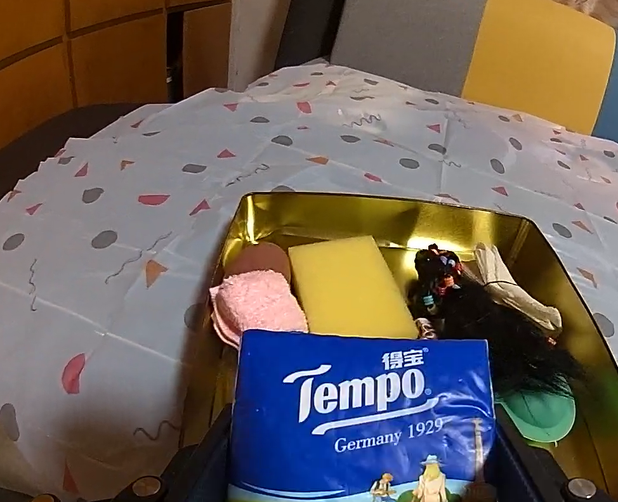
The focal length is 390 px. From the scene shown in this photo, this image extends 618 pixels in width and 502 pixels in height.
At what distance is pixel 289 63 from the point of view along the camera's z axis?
45.44 inches

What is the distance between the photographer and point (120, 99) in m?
0.95

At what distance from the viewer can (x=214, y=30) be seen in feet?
4.07

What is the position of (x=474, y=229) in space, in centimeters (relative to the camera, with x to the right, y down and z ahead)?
(15.9, -2.4, 35.4)

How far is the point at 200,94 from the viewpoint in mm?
707

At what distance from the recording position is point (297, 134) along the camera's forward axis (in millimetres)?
564

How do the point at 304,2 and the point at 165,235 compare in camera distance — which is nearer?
the point at 165,235

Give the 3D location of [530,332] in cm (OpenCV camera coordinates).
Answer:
(14.3, 5.0, 22.0)

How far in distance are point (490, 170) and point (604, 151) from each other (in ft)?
1.55

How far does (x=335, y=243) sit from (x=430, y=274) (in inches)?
3.06

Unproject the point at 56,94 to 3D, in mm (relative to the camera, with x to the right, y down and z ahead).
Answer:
(-601, -384, 727)

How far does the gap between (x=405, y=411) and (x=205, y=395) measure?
6.46 inches

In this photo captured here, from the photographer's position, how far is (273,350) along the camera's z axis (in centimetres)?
10.4

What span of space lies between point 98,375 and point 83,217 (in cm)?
22.3

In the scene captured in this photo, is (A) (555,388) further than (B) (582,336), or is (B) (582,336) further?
(B) (582,336)

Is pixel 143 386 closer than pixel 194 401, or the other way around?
pixel 194 401

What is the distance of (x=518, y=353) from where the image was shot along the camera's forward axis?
20.4 cm

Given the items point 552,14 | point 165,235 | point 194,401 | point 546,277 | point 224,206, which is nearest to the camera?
point 194,401

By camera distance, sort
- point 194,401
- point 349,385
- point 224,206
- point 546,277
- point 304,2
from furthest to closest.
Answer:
point 304,2, point 224,206, point 546,277, point 194,401, point 349,385

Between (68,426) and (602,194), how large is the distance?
82.0cm

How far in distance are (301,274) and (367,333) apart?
67 millimetres

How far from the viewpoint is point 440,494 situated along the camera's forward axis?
0.255 feet

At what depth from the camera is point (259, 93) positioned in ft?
2.53
